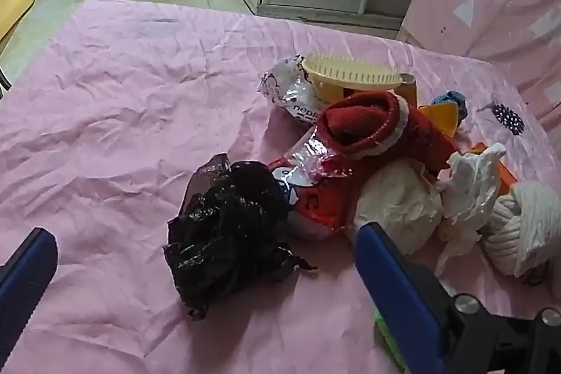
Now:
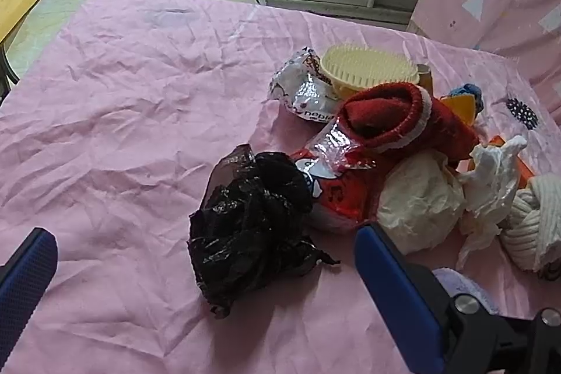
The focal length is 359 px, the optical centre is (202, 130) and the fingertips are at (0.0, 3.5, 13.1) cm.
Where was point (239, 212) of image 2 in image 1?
[215, 219]
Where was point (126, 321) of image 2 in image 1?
[108, 323]
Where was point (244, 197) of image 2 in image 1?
[220, 205]
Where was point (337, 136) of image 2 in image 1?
[314, 145]
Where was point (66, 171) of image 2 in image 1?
[53, 179]
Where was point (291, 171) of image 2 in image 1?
[266, 180]
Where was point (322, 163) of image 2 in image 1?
[299, 172]
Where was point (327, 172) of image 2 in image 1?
[304, 180]
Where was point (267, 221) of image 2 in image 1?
[242, 228]
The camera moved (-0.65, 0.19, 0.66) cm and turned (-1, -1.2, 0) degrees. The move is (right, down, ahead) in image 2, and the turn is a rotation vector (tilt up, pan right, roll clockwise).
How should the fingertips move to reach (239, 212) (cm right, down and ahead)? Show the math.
Match in image 1: (215, 219)
Lens distortion: small
With the camera's turn undone = (215, 219) rotated by (1, 1.2, 0) degrees = (222, 212)
Shift in x = 222 - 239 = -17 px
Pixels from centre = 222 - 202 = 20 px
Depth = (focal length · move right - pixels from centre · move ahead) / shift = (359 · (-0.65) - 20 · 0.66) / (-17) = (-233.35 - 13.2) / (-17) = -246.55 / (-17) = 14.5 cm
Right of the camera = (x - centre x) · depth / focal length = (239 - 202) · 14.5 / 359 = 1.5 cm
Down from the camera = (y - centre y) · depth / focal length = (212 - 130) · 14.5 / 359 = 3.3 cm
Offset = (right, down, depth) - fingertips = (1.5, 3.3, 14.5) - (0.0, 3.5, 13.1) = (1.5, -0.2, 1.4) cm
Between the fingers? maybe
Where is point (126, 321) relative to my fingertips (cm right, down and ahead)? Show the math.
Match in image 1: (108, 323)
Lens distortion: too large to triangulate
Depth by eye ≈ 13.7 cm
Right of the camera ≈ -3.3 cm
Down from the camera ≈ 8.3 cm
Offset = (right, down, depth) - fingertips = (-3.3, 8.3, 13.7) - (0.0, 3.5, 13.1) = (-3.3, 4.8, 0.6) cm
Between the fingers? no
